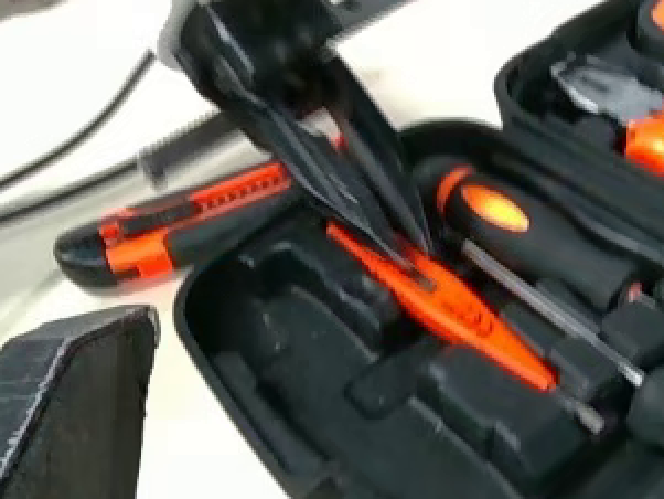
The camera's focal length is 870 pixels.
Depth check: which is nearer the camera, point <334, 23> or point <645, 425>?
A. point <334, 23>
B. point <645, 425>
B
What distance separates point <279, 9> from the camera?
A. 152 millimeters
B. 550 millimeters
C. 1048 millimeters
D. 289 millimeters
D
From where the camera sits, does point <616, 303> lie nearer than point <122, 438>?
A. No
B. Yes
A
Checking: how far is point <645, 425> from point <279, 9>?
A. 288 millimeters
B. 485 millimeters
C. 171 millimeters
C
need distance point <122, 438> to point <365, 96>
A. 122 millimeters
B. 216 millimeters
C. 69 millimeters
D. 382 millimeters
B
